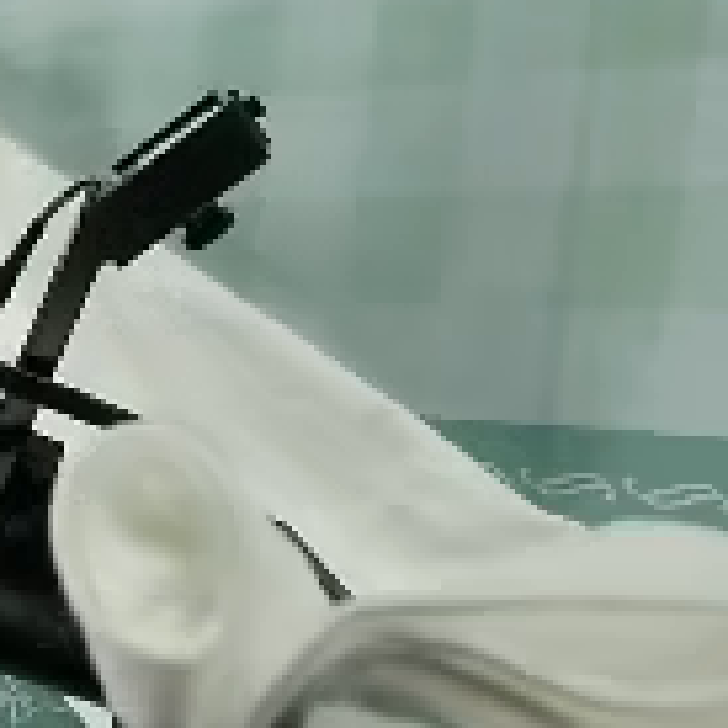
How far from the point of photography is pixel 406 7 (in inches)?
18.21

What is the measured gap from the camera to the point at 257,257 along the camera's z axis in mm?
477

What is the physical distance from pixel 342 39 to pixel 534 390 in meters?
0.154

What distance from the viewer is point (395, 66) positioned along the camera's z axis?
1.514 feet

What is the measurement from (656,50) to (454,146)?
0.232 ft

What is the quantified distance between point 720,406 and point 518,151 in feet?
0.365

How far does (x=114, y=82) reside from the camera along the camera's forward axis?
1.700 feet

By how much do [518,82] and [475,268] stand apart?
0.210ft

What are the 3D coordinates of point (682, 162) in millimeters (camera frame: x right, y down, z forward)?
(99, -63, 414)

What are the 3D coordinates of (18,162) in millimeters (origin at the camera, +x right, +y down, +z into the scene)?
(-152, -90, 532)

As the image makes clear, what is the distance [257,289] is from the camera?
476mm

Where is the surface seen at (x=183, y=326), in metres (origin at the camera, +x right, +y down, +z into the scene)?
(-0.069, -0.015, 0.470)

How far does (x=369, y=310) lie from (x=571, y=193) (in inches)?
3.15

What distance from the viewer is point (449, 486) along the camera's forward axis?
41.9cm

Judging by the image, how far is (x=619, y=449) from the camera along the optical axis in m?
0.408

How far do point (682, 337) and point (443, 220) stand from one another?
3.67 inches

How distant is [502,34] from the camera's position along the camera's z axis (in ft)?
1.461

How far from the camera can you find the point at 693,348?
403 mm
